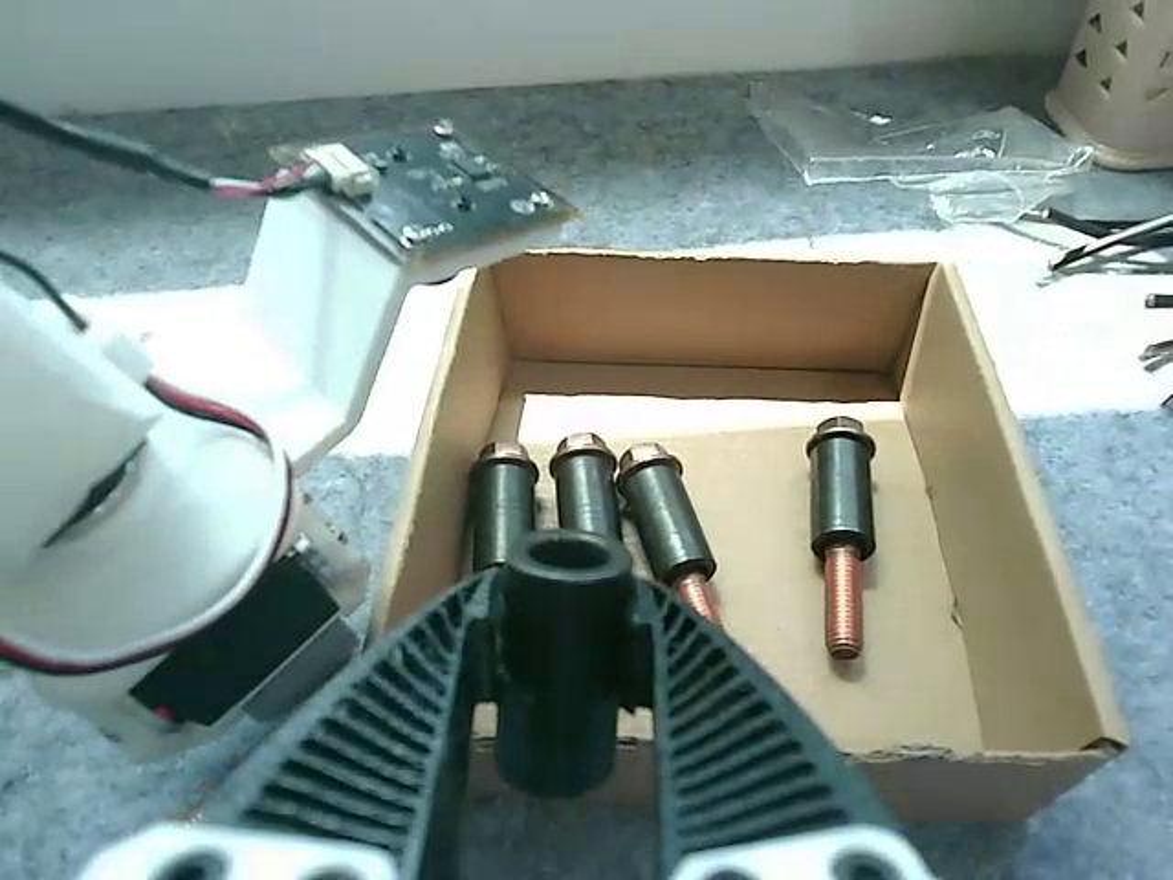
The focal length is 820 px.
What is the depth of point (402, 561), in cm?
18.5
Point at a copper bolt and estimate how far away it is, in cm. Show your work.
Pixel: (840, 563)
Edge pixels: (843, 545), (843, 659)
Size in the image = 659 − 545 = 114 px
True size ≈ 3.2 cm
Distance = focal length × true size ÷ size in the image = 820 × 3.2 ÷ 114 = 23.0 cm
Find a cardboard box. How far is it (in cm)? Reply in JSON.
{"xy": [975, 710], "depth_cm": 21.6}
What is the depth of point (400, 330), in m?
0.310
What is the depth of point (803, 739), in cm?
9.1
